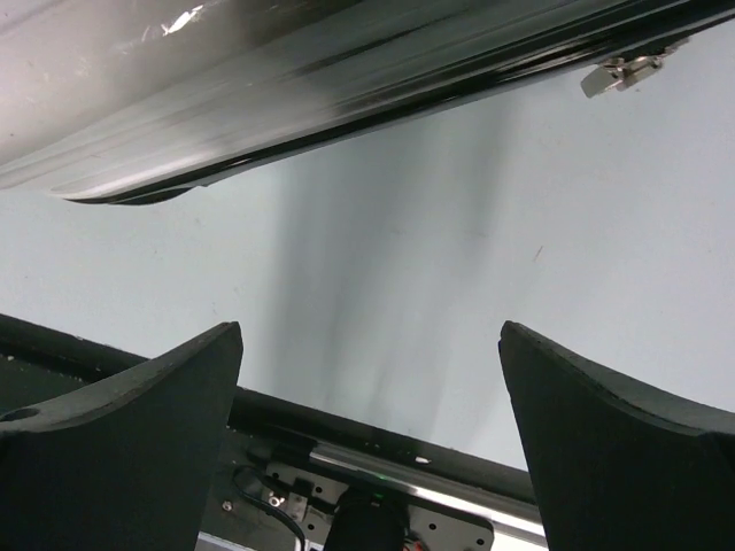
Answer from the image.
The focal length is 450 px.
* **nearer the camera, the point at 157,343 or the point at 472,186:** The point at 472,186.
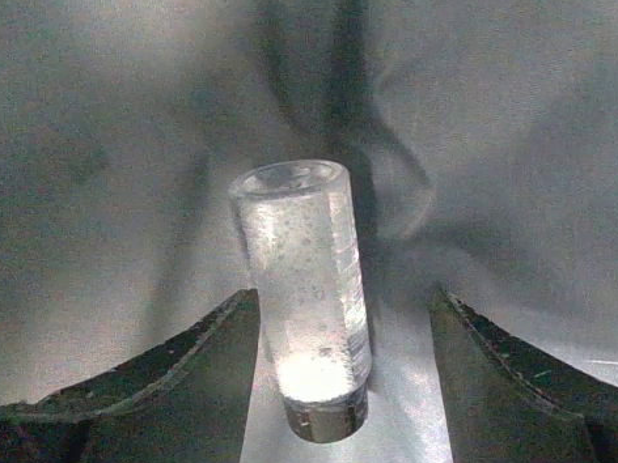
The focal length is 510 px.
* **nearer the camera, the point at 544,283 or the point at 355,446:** The point at 544,283.
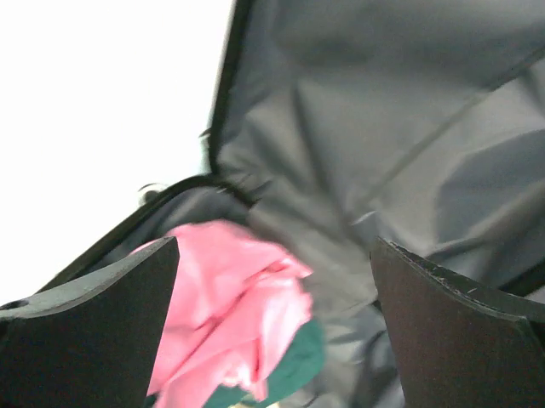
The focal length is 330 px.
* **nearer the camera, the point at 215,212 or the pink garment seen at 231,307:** The pink garment seen at 231,307.
